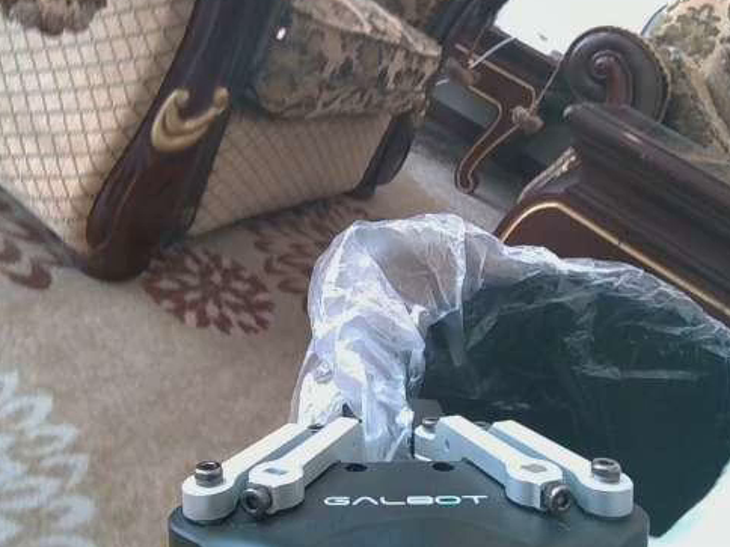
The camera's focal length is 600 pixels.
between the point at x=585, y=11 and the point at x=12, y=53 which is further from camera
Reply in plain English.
Farther: the point at x=585, y=11
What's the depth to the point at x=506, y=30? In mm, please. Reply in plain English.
It's about 1815 millimeters away.
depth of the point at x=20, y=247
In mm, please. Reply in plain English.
About 805 millimeters from the camera.
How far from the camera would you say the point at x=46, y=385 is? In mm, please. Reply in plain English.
The point at x=46, y=385 sits about 648 millimeters away.
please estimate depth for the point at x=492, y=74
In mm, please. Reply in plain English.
Close to 1848 millimeters.
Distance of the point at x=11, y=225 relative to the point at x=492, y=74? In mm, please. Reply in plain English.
The distance is about 1462 millimeters.
